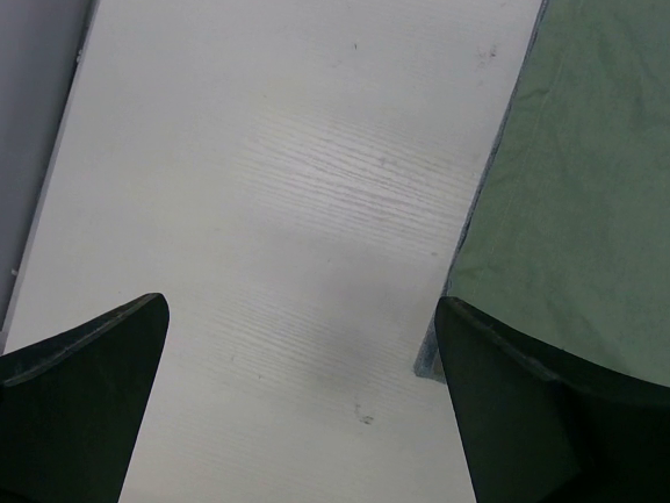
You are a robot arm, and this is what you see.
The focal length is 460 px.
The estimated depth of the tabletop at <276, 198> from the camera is 32.7 centimeters.
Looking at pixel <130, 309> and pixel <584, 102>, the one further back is pixel <584, 102>.
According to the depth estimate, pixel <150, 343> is 13.3 centimeters from the camera.
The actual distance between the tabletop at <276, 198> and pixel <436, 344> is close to 15.4 centimeters.
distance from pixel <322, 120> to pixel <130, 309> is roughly 23.3 centimeters
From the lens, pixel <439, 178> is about 32.0 centimeters away.
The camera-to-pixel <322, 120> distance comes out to 32.3 centimeters.
